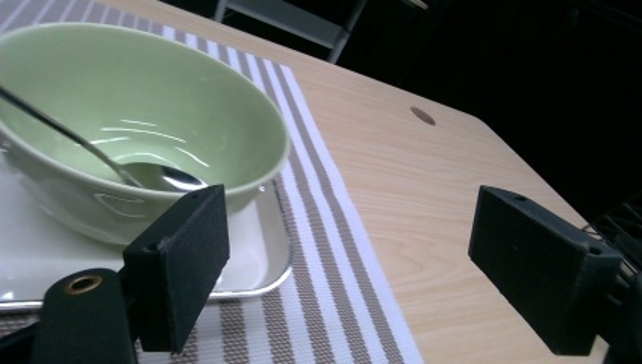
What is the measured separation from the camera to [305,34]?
2.003 metres

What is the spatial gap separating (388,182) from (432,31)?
4.589ft

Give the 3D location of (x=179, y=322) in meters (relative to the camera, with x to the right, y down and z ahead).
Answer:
(-0.029, 0.029, 0.067)

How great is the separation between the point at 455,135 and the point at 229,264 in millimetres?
471

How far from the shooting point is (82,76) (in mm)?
165

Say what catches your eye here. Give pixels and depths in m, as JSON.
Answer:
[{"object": "bowl", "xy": [144, 106], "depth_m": 0.191}]

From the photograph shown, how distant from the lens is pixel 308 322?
0.178 meters

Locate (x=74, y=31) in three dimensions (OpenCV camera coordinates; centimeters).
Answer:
(-11.7, -7.2, 15.5)

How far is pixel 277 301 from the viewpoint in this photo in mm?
179

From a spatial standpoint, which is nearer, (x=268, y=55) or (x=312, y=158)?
(x=312, y=158)

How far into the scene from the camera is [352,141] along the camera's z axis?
357mm

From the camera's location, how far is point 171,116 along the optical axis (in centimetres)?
19.8

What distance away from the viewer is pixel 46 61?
0.480 ft

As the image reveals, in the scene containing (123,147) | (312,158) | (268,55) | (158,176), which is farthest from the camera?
(268,55)

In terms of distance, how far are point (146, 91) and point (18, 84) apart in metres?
0.061

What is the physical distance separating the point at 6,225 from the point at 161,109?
0.300 ft

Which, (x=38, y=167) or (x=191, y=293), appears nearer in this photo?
(x=191, y=293)

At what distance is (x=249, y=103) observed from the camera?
0.196 meters
